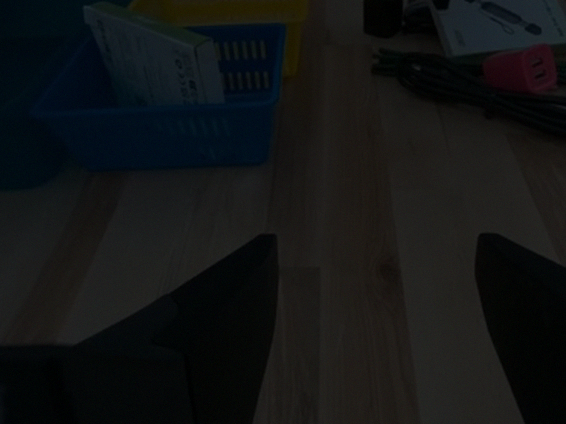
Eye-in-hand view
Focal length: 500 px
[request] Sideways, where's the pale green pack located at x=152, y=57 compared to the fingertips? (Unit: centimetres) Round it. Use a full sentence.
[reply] To line the gripper up with the pale green pack located at x=152, y=57, it needs to move 13 cm left.
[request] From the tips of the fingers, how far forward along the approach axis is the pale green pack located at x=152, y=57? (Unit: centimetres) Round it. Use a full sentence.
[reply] The axial distance from the jaws to the pale green pack located at x=152, y=57 is 23 cm.
